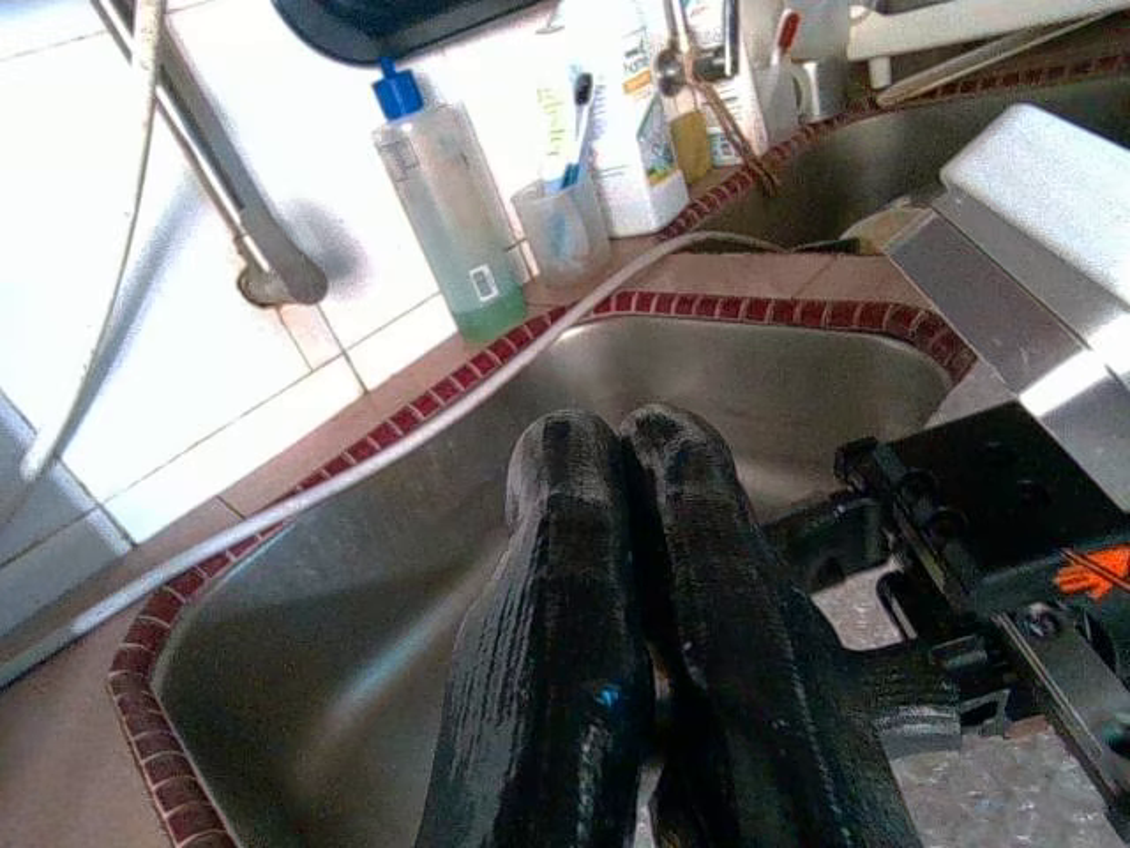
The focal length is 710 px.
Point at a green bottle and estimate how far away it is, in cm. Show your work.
Position in the image: (451, 212)
Endpoints: (394, 72), (509, 327)
Size in the image = √((509 - 394)² + (327 - 72)²) = 280 px
True size ≈ 20.0 cm
Distance from the camera = focal length × true size / size in the image = 710 × 20.0 / 280 = 50.7 cm
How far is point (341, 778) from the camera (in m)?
0.431
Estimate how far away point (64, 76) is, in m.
0.404
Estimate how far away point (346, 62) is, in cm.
51.0
